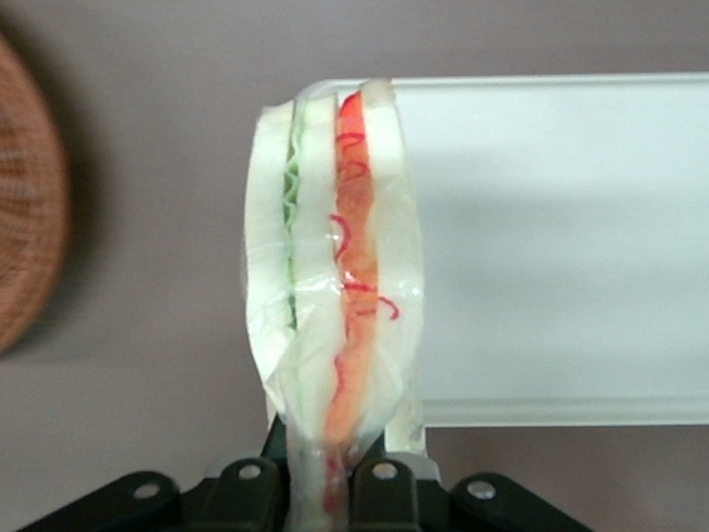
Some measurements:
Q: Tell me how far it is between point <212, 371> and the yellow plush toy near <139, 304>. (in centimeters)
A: Yellow plush toy not found.
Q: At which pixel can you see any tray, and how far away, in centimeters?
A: <612, 248>, 41.6 centimetres
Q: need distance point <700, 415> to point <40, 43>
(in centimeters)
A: 56.5
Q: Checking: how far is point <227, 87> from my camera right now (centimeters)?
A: 40.1
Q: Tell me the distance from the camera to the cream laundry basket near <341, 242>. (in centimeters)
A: Cream laundry basket not found.
